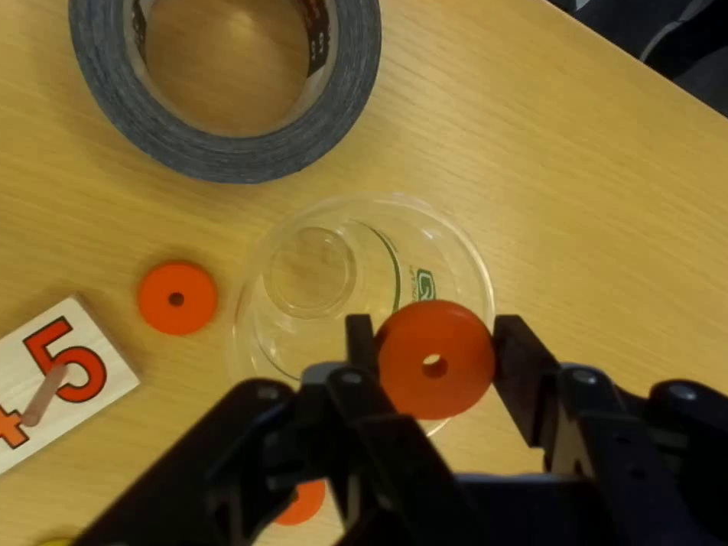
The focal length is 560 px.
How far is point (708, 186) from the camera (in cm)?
33.9
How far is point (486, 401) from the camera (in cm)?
33.1
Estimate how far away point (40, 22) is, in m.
0.247
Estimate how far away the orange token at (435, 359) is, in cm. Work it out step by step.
Physical size: about 3.6 cm
Edge pixels: (428, 300), (443, 419)
Apparent size = sqrt((443 - 428)^2 + (419 - 300)^2) = 120 px
Depth = focal length * physical size / apparent size = 560 * 3.6 / 120 = 16.8 cm
